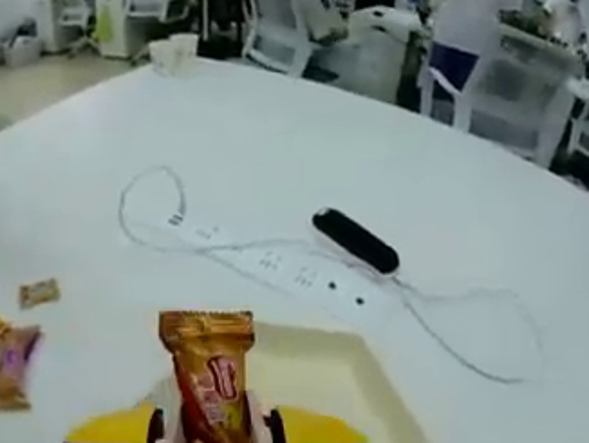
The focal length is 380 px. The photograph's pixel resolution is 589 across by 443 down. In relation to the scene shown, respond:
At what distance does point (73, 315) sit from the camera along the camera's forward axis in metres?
0.315

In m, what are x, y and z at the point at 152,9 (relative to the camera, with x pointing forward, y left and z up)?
(2.997, 1.220, 1.990)

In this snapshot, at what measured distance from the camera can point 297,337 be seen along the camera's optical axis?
1.035ft

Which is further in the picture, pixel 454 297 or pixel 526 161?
pixel 526 161

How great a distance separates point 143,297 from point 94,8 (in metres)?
4.233

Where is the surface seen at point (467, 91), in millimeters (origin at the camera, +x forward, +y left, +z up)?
(1308, -678, 487)

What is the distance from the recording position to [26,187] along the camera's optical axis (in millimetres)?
454

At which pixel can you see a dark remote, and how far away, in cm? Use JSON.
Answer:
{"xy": [356, 243], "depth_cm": 43.8}

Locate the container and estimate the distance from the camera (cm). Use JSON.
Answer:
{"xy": [356, 378], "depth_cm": 30.7}

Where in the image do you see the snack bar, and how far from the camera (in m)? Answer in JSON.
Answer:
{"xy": [210, 402], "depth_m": 0.120}

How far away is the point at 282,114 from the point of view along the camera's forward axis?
72.5cm

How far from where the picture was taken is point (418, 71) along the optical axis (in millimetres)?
2392

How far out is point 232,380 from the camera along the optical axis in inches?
4.98

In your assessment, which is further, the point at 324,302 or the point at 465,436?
the point at 324,302

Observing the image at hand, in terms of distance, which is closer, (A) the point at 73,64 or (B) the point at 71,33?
(A) the point at 73,64

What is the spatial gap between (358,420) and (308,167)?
38.6 centimetres

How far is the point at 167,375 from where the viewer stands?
0.290 metres

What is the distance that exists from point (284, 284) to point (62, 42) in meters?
4.668

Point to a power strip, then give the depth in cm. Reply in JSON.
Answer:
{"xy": [259, 263], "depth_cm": 41.0}

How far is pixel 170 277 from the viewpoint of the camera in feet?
1.230

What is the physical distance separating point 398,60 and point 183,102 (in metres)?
2.014
